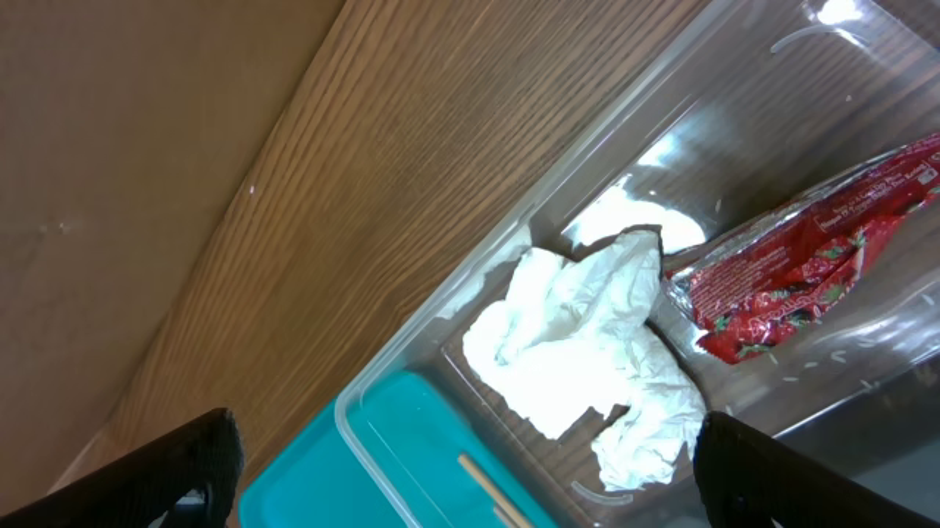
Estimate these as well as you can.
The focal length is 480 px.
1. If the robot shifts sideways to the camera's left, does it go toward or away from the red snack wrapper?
away from
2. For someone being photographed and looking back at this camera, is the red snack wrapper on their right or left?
left
